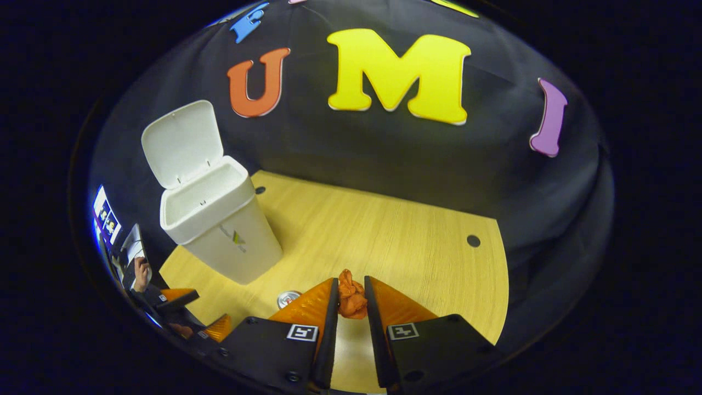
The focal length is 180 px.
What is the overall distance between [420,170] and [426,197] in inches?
4.87

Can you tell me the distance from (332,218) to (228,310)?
1.599 ft

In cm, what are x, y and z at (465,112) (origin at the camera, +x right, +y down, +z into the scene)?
(28.2, -25.4, 31.2)

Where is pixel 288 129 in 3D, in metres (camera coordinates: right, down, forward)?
(-0.220, -0.286, 0.529)

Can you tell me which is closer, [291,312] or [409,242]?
[291,312]

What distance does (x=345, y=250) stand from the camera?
18.93 inches

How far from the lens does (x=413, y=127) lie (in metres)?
0.40

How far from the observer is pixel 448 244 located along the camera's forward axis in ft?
1.58

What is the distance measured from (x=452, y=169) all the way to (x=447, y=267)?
327 millimetres

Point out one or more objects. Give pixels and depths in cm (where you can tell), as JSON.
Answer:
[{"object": "crumpled paper", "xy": [351, 293], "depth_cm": 11.9}, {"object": "pop can", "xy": [287, 298]}, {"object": "tabletop", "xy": [384, 236], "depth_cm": 52.1}, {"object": "bin", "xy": [219, 230], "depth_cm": 24.0}]

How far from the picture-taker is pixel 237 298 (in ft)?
1.13

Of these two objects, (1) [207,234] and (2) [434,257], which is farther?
(2) [434,257]

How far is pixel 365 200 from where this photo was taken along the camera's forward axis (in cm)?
65.5

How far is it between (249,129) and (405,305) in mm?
792

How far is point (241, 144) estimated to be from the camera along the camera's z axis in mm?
654

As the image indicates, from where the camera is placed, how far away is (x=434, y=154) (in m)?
0.44

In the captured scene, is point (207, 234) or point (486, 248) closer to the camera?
point (207, 234)

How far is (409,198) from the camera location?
1.975 feet
